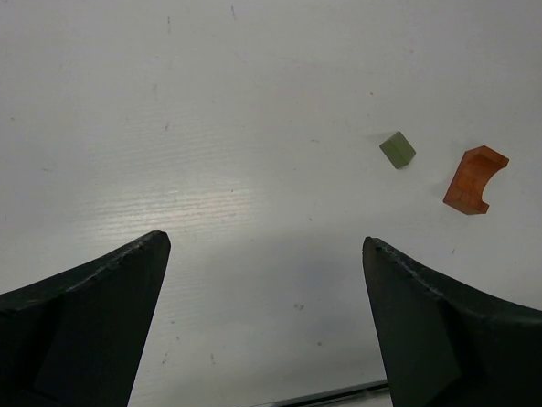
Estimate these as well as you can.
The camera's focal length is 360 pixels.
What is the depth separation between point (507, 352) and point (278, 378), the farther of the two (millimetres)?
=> about 277 millimetres
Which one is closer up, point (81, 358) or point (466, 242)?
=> point (81, 358)
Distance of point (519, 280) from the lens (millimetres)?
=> about 357 millimetres
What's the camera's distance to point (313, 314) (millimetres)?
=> about 339 millimetres
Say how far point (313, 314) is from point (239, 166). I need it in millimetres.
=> about 157 millimetres
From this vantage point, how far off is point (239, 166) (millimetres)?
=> about 344 millimetres
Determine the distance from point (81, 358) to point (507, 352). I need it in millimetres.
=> about 91 millimetres
